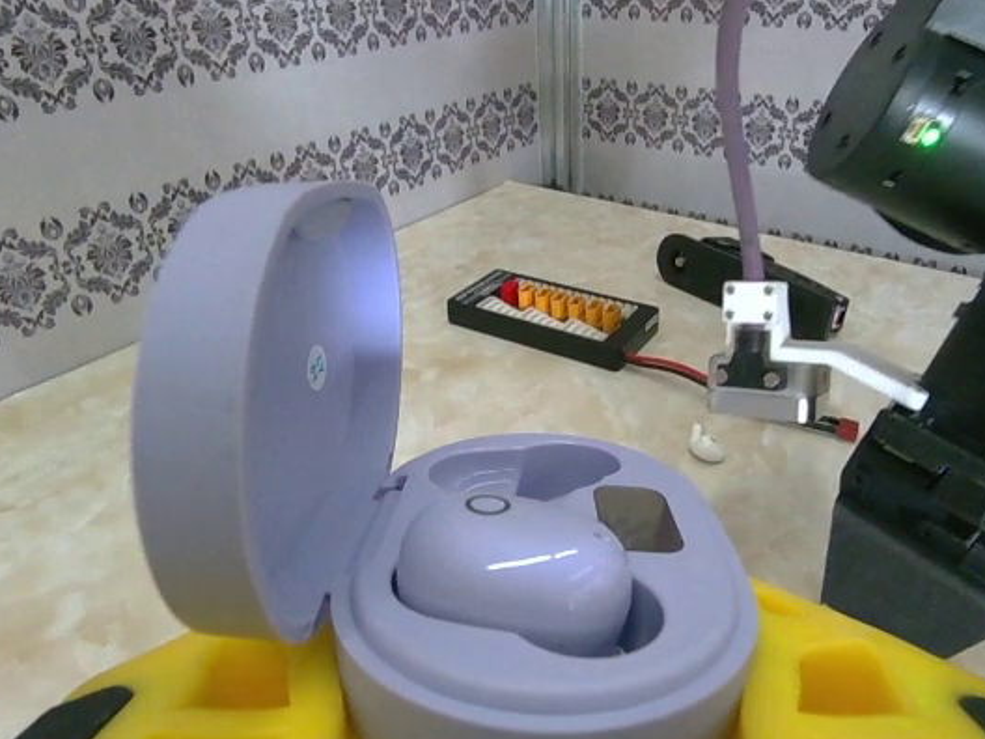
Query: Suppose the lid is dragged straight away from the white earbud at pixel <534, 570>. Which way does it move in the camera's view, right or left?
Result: left
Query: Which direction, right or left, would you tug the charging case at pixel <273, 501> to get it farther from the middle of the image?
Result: left
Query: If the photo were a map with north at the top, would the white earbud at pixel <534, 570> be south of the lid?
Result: yes
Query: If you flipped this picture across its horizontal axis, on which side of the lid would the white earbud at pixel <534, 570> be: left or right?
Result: right
